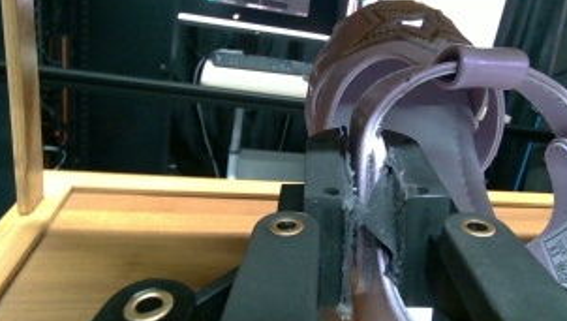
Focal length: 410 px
The real-world distance between the shelf board at [115, 237] and the spot at pixel [265, 29] is approximately 1.39m.
As for the spot at pixel [293, 254] and the shelf board at [115, 237], the farther away is the shelf board at [115, 237].
The front-to-back separation from the spot at pixel [532, 177] back to the spot at pixel [156, 137] is 0.22m.
The spot at pixel [74, 106] lies at roughly 1.75m from the camera.
